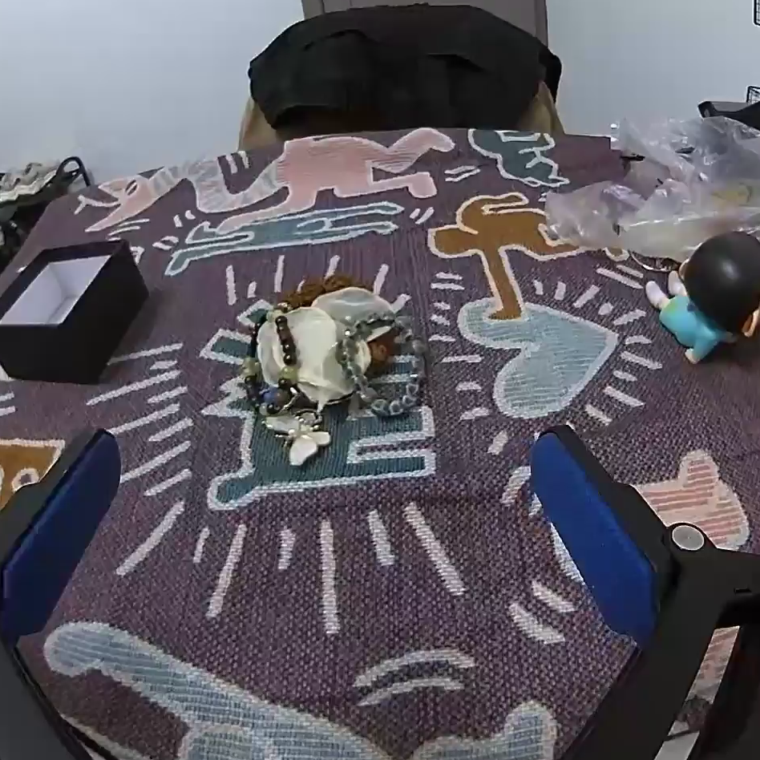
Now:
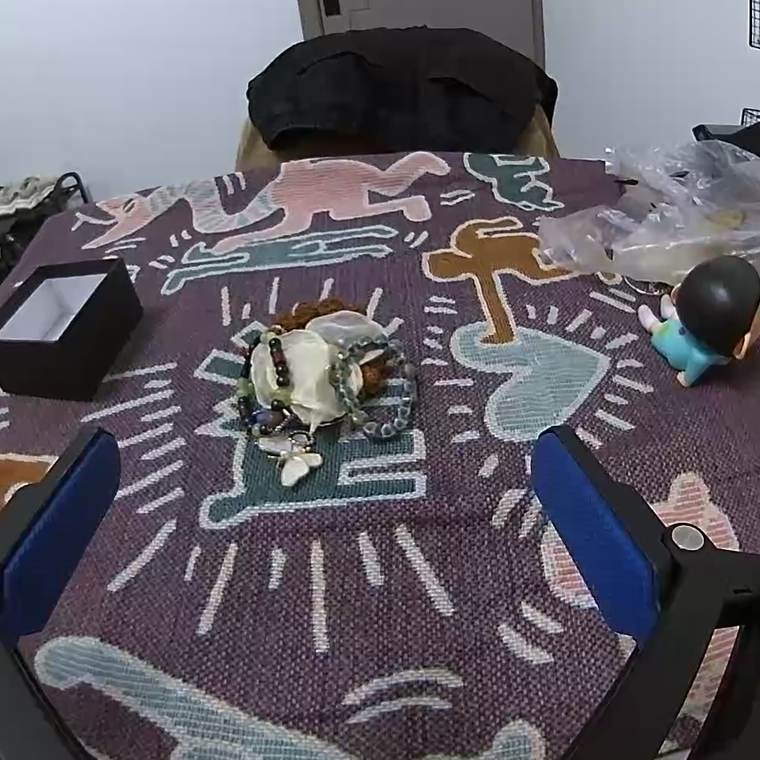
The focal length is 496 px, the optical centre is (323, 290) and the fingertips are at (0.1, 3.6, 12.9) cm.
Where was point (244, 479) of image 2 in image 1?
[252, 459]
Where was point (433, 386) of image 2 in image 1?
[441, 362]
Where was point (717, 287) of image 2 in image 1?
[725, 264]
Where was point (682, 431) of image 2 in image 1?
[691, 408]
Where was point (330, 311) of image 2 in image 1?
[336, 288]
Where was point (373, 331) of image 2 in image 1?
[380, 308]
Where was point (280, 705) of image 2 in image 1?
[291, 687]
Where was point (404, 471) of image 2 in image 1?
[413, 449]
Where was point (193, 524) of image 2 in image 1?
[201, 505]
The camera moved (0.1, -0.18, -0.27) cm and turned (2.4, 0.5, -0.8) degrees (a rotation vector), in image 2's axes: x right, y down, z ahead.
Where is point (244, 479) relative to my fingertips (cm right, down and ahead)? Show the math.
Match in image 1: (252, 459)
Lens distortion: small
Without the rotation = (252, 459) rotated by (-2.4, -0.5, 0.8) degrees = (244, 482)
Shift in y = 482 − 479 = 3 px, too small to triangulate
Depth by eye ≈ 27.1 cm
Right of the camera ≈ -4.6 cm
Down from the camera ≈ 11.0 cm
Offset = (right, down, depth) − fingertips = (-4.6, 11.0, 27.1) − (0.1, 3.6, 12.9) = (-4.7, 7.4, 14.2) cm
Between the fingers? no
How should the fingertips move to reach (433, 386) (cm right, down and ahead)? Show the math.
Match in image 1: (441, 362)
Lens distortion: small
Without the rotation = (441, 362) rotated by (-2.4, -0.5, 0.8) degrees = (436, 385)
Shift in x = 436 − 433 = 3 px, too small to triangulate
Depth by eye ≈ 31.3 cm
Right of the camera ≈ 7.1 cm
Down from the camera ≈ 6.2 cm
Offset = (right, down, depth) − fingertips = (7.1, 6.2, 31.3) − (0.1, 3.6, 12.9) = (7.0, 2.6, 18.4) cm
Between the fingers? no
